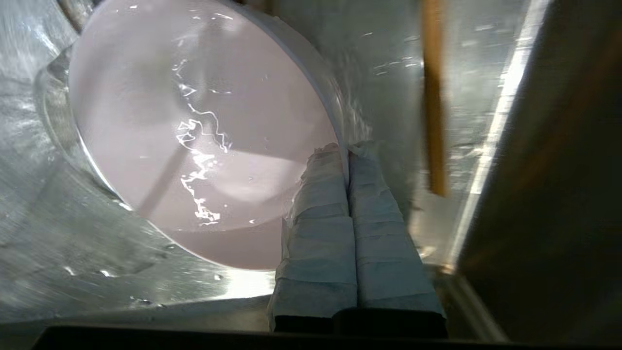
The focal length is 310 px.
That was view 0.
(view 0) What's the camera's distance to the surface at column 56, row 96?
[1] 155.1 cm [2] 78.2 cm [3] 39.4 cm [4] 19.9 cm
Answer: [4] 19.9 cm
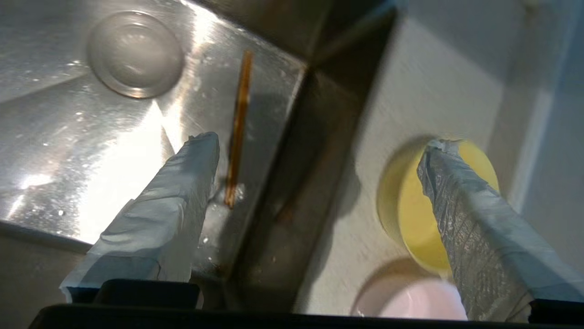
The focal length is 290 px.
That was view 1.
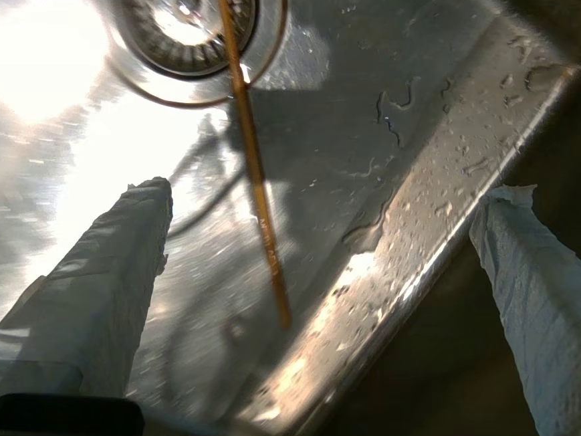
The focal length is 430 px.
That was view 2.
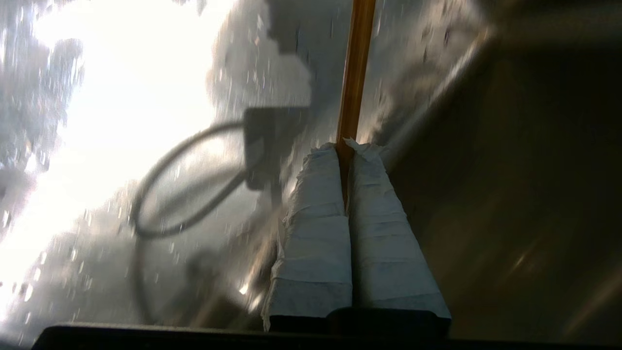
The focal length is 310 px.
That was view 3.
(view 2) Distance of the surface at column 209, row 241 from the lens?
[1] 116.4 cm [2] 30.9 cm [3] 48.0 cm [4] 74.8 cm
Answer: [2] 30.9 cm
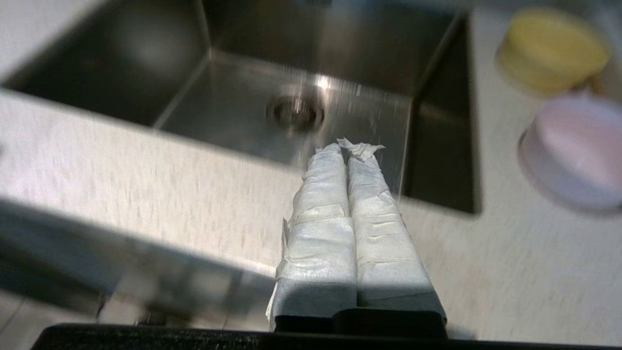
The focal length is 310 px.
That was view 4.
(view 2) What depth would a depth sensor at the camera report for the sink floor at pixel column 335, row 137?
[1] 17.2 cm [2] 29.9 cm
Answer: [2] 29.9 cm
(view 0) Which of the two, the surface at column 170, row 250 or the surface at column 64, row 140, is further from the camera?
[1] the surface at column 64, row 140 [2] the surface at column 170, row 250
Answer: [2] the surface at column 170, row 250
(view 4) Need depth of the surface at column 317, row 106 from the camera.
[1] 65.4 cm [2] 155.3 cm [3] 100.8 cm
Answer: [1] 65.4 cm
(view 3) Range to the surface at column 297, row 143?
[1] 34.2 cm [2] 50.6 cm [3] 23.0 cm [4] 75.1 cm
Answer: [3] 23.0 cm
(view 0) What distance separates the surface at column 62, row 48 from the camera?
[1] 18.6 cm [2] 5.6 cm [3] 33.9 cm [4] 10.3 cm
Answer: [1] 18.6 cm
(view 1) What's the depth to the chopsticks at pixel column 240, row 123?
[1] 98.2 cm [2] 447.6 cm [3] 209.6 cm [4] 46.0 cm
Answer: [4] 46.0 cm
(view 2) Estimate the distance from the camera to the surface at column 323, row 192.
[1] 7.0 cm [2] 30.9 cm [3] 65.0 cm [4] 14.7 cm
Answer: [2] 30.9 cm
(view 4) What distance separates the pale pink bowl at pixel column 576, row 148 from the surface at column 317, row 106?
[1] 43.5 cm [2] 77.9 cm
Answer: [1] 43.5 cm
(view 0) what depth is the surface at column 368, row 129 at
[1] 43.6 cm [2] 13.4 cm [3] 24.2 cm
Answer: [3] 24.2 cm
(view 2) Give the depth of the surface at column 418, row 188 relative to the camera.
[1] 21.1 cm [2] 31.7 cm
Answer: [2] 31.7 cm
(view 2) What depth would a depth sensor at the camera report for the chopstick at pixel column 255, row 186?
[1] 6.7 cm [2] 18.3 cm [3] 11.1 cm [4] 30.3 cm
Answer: [4] 30.3 cm
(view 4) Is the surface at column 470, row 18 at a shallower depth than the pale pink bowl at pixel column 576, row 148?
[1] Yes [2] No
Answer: [2] No
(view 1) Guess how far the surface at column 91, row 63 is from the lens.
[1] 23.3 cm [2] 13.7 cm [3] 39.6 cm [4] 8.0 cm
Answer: [3] 39.6 cm
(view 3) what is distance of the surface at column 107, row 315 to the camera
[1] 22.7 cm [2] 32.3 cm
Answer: [1] 22.7 cm
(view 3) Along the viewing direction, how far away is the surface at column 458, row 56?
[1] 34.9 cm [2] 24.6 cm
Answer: [2] 24.6 cm
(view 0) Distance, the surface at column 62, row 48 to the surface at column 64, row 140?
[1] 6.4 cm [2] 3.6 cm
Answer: [1] 6.4 cm
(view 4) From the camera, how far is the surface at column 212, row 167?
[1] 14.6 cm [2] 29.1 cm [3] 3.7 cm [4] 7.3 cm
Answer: [2] 29.1 cm
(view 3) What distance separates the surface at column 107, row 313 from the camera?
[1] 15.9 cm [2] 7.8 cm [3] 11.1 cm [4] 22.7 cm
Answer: [4] 22.7 cm
